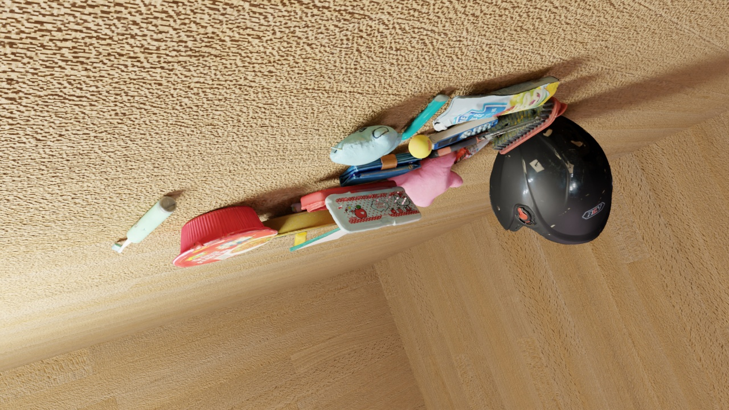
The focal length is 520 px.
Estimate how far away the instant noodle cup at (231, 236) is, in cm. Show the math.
Opposite edges: (173, 264), (274, 229)
Real span ≈ 19.6 cm
Span in pixels = √((274 − 173)² + (264 − 229)²) = 107 px
Depth = focal length × real span / span in pixels = 520 × 19.6 / 107 = 95.3 cm
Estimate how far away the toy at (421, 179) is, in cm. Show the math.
Opposite edges: (397, 186), (455, 153)
Real span ≈ 14.1 cm
Span in pixels = √((455 − 397)² + (186 − 153)²) = 67 px
Depth = focal length × real span / span in pixels = 520 × 14.1 / 67 = 109.4 cm
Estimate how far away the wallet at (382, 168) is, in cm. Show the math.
Opposite edges: (339, 183), (420, 159)
Real span ≈ 15.4 cm
Span in pixels = √((420 − 339)² + (183 − 159)²) = 84 px
Depth = focal length × real span / span in pixels = 520 × 15.4 / 84 = 95.3 cm
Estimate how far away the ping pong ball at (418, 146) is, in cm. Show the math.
Opposite edges: (408, 146), (432, 146)
Real span ≈ 4.2 cm
Span in pixels = 432 − 408 = 24 px
Depth = focal length × real span / span in pixels = 520 × 4.2 / 24 = 91.0 cm
